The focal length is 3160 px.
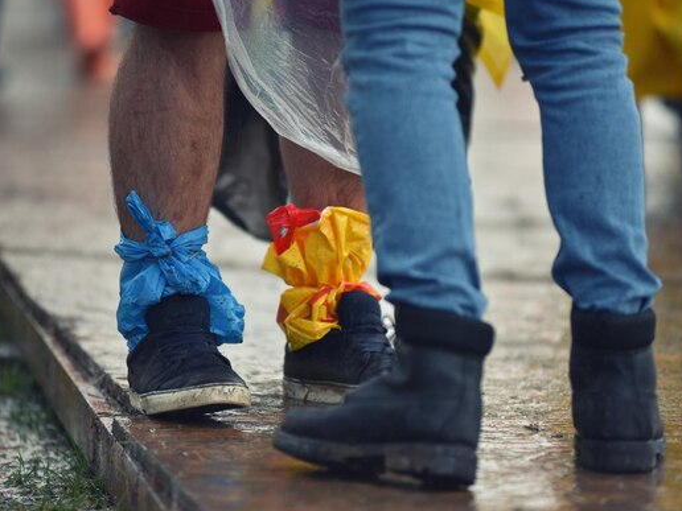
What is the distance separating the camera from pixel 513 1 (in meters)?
4.18

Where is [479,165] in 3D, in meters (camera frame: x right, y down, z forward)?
(0.58, -0.38, 13.26)

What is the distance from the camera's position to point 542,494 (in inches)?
154

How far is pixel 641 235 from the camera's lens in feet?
13.4

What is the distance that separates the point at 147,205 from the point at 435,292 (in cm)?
110

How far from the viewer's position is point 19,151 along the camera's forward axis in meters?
13.0

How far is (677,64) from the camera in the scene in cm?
903

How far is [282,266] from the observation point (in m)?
5.12

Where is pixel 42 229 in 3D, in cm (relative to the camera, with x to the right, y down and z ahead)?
(-84, -7, 889)

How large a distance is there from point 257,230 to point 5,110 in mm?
11346

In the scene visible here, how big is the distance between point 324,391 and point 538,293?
9.25 feet

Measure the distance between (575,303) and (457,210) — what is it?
0.39m

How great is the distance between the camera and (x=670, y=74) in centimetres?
912

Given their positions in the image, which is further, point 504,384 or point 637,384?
point 504,384

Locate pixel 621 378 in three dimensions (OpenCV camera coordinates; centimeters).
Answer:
(36, 16, 404)

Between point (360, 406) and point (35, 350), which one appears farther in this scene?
point (35, 350)

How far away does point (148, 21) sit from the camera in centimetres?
471

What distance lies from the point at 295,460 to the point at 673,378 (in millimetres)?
1501

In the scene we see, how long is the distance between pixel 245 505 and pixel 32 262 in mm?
4033

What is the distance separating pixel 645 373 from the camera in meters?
4.07

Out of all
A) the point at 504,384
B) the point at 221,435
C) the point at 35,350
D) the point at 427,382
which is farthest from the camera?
the point at 35,350

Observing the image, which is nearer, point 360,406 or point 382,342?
point 360,406

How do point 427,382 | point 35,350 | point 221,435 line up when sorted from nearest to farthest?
point 427,382 < point 221,435 < point 35,350
